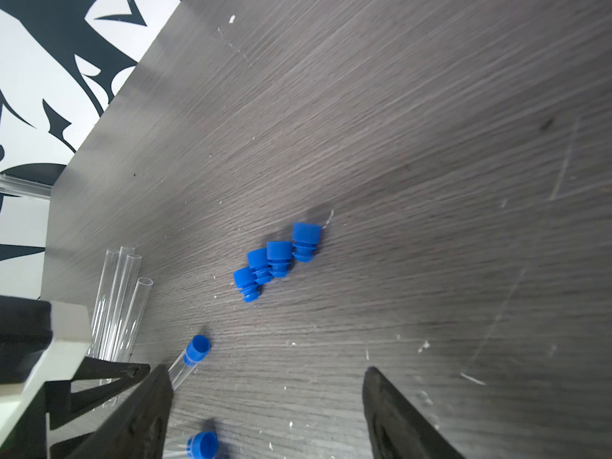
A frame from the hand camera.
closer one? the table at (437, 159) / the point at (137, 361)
the table at (437, 159)
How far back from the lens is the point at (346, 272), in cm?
about 14.5 centimeters
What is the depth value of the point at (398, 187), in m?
about 0.137 meters
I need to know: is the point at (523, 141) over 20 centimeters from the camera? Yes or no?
no
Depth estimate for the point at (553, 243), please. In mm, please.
about 105 millimeters
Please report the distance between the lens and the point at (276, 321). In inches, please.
about 6.5 inches
